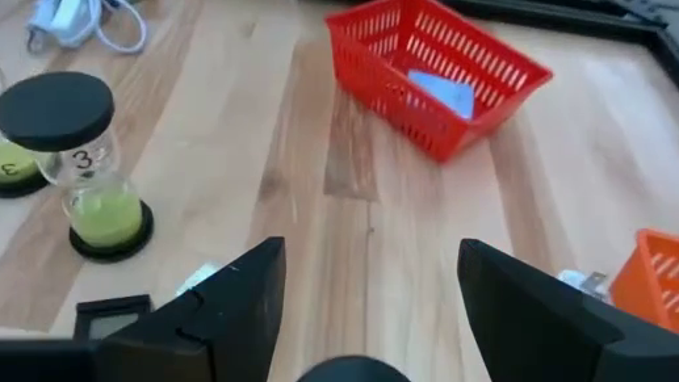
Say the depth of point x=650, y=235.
It's 0.235 meters away.
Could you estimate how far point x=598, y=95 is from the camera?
Roughly 0.423 meters from the viewpoint.
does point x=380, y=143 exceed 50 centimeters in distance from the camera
No.
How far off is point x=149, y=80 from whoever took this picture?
Around 0.348 meters.
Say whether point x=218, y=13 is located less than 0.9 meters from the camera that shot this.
Yes.
